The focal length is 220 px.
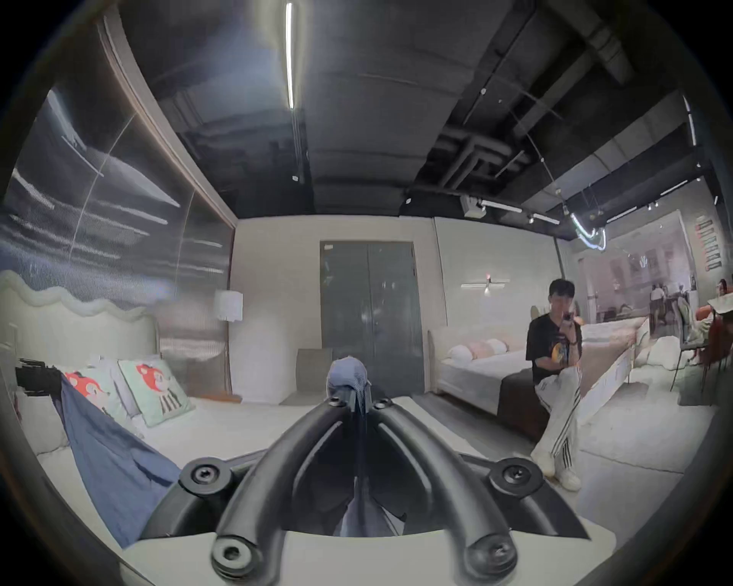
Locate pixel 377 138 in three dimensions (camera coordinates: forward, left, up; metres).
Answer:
(1.779, -0.107, 1.534)

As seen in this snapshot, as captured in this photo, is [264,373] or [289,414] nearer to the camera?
[289,414]

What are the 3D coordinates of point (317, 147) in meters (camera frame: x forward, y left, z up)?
(1.843, 0.498, 1.495)

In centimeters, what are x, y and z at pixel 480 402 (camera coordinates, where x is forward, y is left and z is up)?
(178.6, -112.2, -107.3)

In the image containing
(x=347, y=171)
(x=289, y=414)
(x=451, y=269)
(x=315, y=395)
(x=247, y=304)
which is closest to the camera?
(x=289, y=414)

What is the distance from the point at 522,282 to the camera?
3.561 m

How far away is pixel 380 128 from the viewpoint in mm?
1653

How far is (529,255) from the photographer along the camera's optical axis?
3720 millimetres

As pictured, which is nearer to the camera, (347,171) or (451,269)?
(347,171)

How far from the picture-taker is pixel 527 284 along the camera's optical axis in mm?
3579

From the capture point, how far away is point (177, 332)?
5.044 ft

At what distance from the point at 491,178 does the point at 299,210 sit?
3.599 m

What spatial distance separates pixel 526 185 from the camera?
9.292 feet

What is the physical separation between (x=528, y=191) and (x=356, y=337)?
3.796 meters

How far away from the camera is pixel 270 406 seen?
4.064 feet

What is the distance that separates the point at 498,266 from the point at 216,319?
4.578 meters

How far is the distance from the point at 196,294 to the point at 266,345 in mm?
1160

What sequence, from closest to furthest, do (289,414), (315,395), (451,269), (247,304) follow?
(289,414)
(315,395)
(247,304)
(451,269)

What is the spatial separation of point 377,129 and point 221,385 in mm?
3391

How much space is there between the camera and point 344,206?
120.34 inches

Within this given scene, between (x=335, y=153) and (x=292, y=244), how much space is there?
1523 mm

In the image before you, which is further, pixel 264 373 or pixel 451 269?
pixel 451 269

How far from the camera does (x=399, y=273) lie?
3214 millimetres
